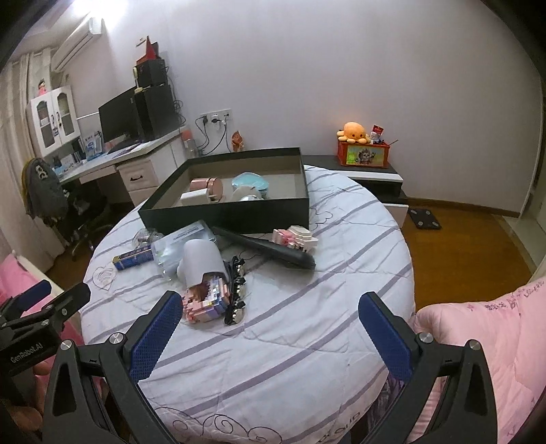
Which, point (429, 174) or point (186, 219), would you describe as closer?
point (186, 219)

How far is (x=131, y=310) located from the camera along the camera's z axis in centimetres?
21.5

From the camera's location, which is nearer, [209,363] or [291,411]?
[291,411]

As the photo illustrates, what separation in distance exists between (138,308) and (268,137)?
1431 millimetres

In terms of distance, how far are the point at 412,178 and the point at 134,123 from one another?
89.02 inches

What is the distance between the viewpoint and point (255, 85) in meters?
1.16

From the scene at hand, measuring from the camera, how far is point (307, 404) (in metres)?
0.13

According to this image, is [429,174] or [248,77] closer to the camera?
[248,77]

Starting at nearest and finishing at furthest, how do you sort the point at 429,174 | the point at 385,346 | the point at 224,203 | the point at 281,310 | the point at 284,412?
the point at 385,346, the point at 284,412, the point at 281,310, the point at 224,203, the point at 429,174

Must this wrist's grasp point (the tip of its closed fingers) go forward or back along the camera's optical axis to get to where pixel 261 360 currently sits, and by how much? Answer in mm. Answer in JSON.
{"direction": "forward", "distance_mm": 38}

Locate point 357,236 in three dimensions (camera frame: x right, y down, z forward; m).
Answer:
(0.126, 0.003, 0.282)

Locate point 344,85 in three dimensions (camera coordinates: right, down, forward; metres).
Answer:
(0.503, -0.991, 1.074)

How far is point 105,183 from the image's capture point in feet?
6.00

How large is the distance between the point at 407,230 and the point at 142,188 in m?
1.84

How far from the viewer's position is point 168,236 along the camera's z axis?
0.28 m

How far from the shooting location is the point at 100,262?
0.955 feet

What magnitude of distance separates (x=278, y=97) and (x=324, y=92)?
0.31 meters

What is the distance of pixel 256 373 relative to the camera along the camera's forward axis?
15.7cm

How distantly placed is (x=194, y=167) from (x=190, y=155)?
109.8 cm

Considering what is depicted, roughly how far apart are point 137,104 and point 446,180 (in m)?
2.46

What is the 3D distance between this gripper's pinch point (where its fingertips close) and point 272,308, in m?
0.09

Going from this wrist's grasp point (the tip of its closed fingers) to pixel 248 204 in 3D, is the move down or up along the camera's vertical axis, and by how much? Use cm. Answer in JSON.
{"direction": "up", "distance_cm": 7.7}

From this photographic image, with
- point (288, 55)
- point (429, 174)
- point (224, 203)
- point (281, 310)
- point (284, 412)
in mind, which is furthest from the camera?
point (429, 174)

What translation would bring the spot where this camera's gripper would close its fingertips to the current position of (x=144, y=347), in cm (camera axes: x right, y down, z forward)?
(-5.1, 0.9, -6.5)

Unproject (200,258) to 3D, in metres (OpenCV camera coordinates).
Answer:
(-0.075, 0.026, 0.221)

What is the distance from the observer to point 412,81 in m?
0.91

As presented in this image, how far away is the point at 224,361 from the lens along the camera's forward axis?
6.63 inches
